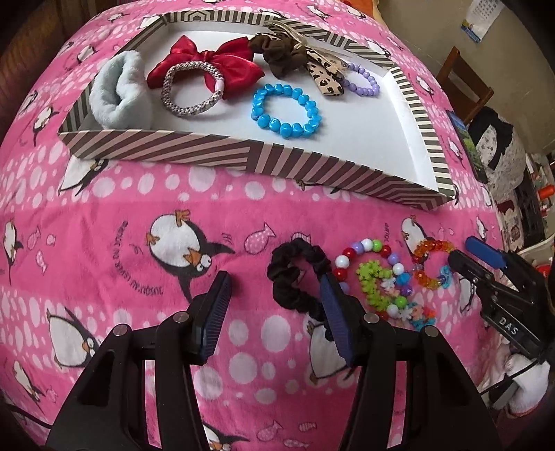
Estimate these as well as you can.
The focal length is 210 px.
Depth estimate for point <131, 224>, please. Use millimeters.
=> 114 millimeters
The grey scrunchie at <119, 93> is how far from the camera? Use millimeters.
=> 92 millimeters
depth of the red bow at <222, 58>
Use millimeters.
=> 143 millimeters
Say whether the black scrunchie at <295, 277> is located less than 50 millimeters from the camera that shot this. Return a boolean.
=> false
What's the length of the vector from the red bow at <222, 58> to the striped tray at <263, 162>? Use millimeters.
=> 118 millimeters
